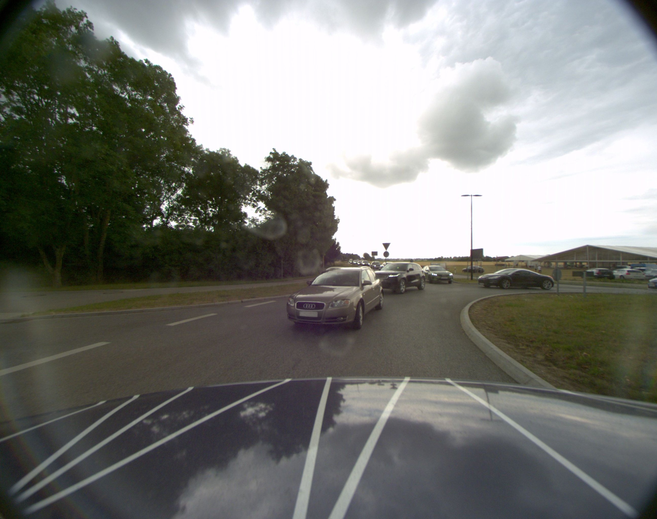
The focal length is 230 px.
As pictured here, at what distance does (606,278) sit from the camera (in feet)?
94.7

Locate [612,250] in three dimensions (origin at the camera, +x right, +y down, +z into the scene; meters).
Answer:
(85.73, -3.39, 69.89)

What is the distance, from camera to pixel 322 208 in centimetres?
2202

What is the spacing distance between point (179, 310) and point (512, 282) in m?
18.2

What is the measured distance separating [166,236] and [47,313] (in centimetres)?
1075

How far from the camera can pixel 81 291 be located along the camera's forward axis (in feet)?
43.4

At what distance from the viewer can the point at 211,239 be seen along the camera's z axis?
1858 cm

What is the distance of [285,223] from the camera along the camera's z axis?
22.8 m

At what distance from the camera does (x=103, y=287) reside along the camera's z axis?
47.6 feet

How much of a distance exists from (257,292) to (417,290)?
9.81 m

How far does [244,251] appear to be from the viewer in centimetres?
1856

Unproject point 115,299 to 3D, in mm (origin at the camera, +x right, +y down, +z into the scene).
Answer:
(-10121, 1762, 10922)

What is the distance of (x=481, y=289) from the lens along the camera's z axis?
15813 mm

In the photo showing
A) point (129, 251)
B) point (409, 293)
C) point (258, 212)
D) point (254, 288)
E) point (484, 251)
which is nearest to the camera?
point (409, 293)

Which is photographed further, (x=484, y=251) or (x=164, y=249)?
(x=484, y=251)

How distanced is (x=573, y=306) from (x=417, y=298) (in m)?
5.28

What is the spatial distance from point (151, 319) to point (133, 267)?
515 inches

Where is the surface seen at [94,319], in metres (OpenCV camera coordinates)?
(-7.50, 1.82, 7.34)

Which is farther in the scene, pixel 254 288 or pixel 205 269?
pixel 205 269

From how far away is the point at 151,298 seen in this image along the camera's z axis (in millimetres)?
10926

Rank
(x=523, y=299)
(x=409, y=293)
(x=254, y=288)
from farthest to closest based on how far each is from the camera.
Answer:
1. (x=254, y=288)
2. (x=409, y=293)
3. (x=523, y=299)

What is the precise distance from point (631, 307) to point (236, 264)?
66.8 feet

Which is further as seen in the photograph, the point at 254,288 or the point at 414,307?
the point at 254,288
